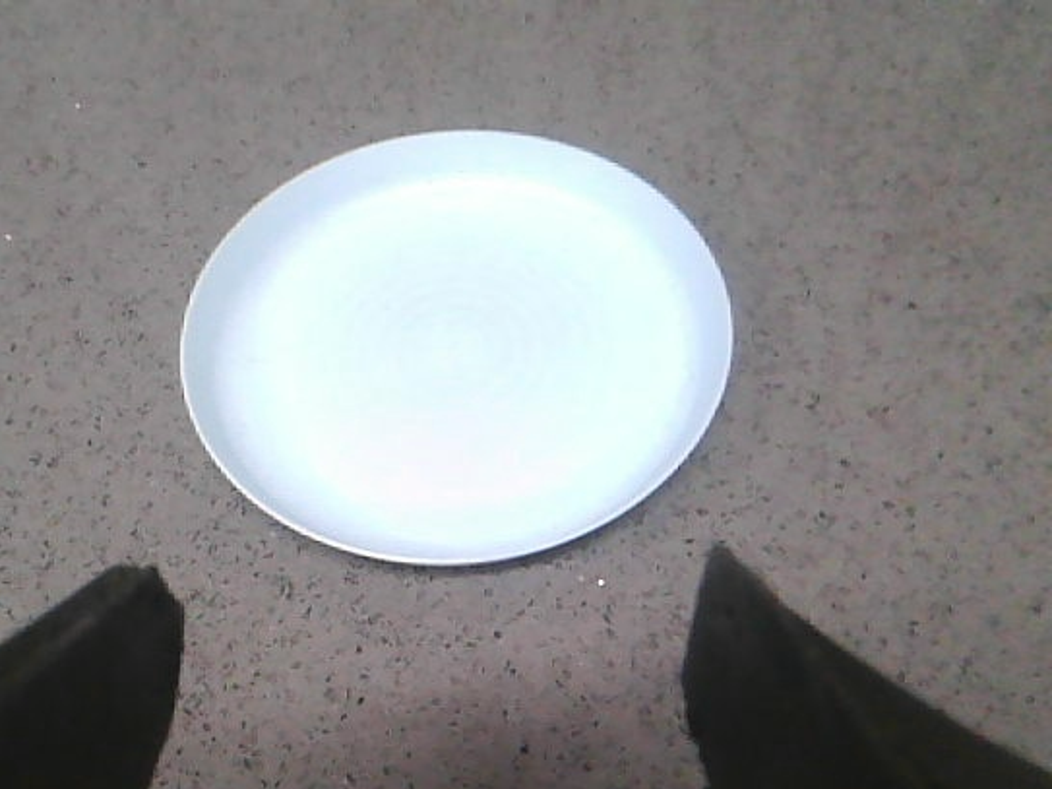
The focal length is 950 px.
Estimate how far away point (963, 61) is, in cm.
39.7
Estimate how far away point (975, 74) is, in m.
0.392
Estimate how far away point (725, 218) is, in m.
0.364
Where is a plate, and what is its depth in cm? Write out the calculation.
Pixel: (460, 338)
Opposite edges: (183, 347), (729, 347)
Size in the image = 729 - 183 = 546 px
Real size ≈ 18.3 cm
Depth = focal length × real size / size in the image = 950 × 18.3 / 546 = 31.8 cm
